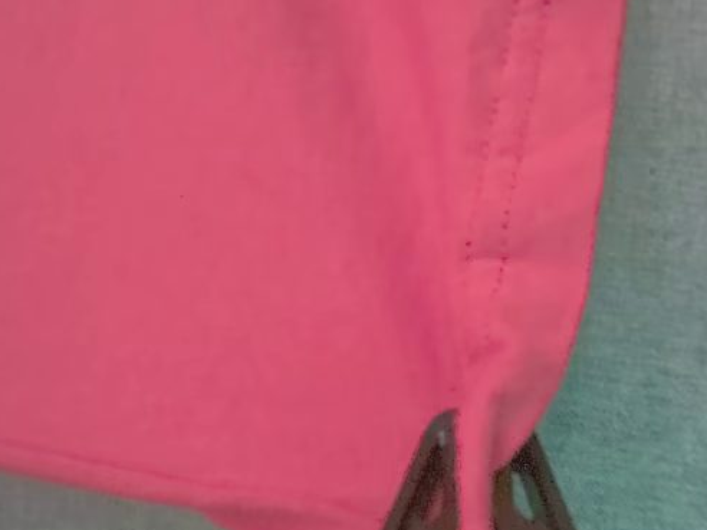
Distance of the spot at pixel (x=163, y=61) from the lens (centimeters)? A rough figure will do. 17 cm
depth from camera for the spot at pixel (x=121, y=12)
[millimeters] 175 mm
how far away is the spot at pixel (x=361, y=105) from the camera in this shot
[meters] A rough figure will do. 0.16 m
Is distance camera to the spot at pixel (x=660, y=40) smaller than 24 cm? yes
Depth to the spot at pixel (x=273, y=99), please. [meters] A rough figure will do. 0.16 m
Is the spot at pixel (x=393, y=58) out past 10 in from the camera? no
